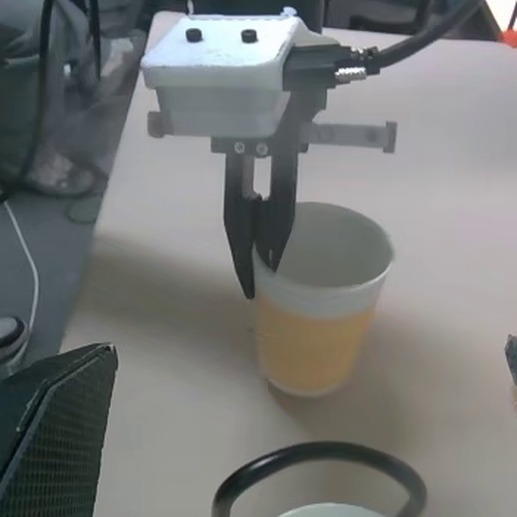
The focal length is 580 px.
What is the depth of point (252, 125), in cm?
19.5
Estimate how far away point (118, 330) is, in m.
0.363
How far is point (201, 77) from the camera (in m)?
0.180
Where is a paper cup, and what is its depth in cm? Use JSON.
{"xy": [315, 307], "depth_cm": 27.9}
